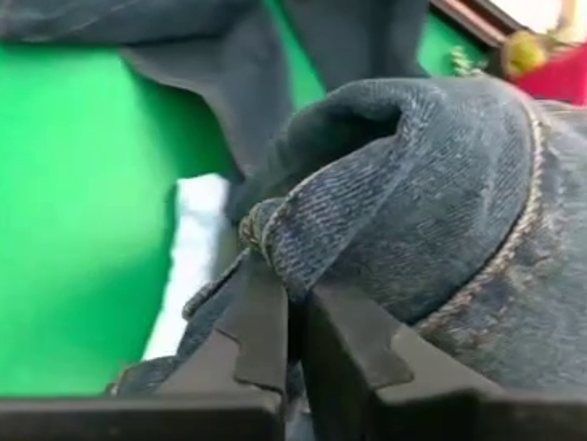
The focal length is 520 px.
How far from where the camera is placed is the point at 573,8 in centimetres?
84.3

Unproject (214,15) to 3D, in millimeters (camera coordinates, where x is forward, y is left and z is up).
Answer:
(508, 79, 203)

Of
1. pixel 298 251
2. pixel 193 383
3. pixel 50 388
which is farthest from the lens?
pixel 50 388

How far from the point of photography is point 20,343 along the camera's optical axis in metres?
0.402

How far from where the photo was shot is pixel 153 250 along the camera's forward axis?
472 millimetres

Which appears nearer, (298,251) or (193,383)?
(193,383)

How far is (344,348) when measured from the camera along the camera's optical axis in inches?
2.85

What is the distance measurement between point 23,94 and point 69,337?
21.7 centimetres

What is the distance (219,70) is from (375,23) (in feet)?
0.567

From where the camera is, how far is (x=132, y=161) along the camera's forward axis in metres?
0.478

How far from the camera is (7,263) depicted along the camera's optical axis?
1.336 feet

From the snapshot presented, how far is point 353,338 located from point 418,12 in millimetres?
509

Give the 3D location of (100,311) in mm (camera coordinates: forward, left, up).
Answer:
(439, 167, -78)

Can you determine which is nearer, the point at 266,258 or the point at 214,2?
the point at 266,258

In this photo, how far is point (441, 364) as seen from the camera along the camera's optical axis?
69 millimetres

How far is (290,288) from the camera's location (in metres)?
0.095

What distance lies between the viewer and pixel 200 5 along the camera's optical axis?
1.622ft

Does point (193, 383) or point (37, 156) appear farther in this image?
point (37, 156)

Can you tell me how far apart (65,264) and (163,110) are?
177 millimetres

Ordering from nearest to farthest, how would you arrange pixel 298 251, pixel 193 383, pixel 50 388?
1. pixel 193 383
2. pixel 298 251
3. pixel 50 388

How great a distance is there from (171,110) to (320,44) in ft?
0.643

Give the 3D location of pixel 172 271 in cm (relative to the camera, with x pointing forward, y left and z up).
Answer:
(47.1, 11.1, -4.6)

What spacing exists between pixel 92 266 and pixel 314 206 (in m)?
0.387
